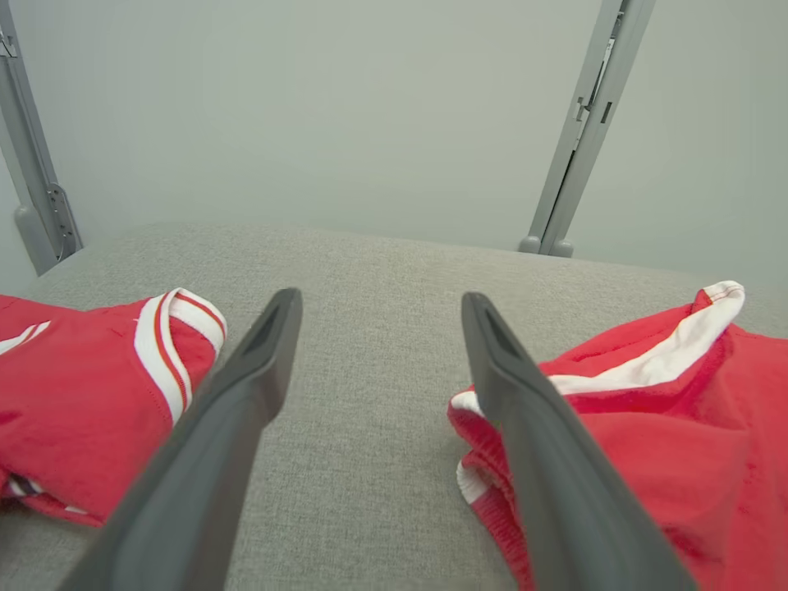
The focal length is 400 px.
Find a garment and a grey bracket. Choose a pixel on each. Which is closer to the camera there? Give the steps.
Garment: at (728, 413), depth ≈ 21.1 cm
Grey bracket: at (561, 190), depth ≈ 74.4 cm
Comparison: 21.1 < 74.4
Answer: garment
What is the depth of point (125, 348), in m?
0.214
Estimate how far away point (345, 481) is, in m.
0.202
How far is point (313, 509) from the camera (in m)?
0.190
